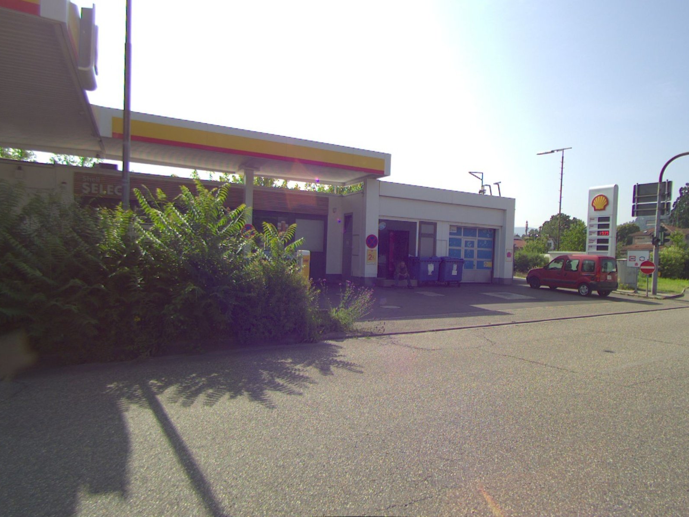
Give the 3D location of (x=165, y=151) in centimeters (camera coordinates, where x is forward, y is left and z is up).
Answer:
(1614, 664, 385)

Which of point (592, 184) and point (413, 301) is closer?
point (413, 301)

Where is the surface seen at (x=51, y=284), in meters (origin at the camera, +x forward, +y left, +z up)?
(6.14, 4.10, -0.35)

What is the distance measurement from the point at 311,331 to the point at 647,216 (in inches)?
779

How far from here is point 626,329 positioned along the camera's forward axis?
947 centimetres

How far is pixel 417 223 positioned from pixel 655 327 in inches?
440

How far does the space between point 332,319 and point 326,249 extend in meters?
11.4

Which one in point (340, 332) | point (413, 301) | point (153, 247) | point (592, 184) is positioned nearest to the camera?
point (153, 247)

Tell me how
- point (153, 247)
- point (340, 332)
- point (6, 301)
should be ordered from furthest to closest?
point (340, 332) > point (153, 247) > point (6, 301)

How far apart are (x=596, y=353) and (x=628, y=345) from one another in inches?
46.9

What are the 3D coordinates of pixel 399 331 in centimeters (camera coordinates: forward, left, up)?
(869, -115, -144)

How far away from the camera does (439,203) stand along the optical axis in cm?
2008

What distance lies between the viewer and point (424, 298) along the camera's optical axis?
13.9 m

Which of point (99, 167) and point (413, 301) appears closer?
point (413, 301)

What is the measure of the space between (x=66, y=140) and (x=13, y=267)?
1124 centimetres

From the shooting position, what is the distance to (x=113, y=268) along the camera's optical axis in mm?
6637

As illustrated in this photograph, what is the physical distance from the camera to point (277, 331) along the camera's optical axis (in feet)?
24.8

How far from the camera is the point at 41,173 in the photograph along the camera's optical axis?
596 inches

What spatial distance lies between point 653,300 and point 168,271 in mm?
17893

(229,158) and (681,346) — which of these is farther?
(229,158)

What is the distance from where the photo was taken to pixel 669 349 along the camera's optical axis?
728 cm

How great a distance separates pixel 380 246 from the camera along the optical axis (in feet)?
61.5

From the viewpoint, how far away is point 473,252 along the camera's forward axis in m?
21.8
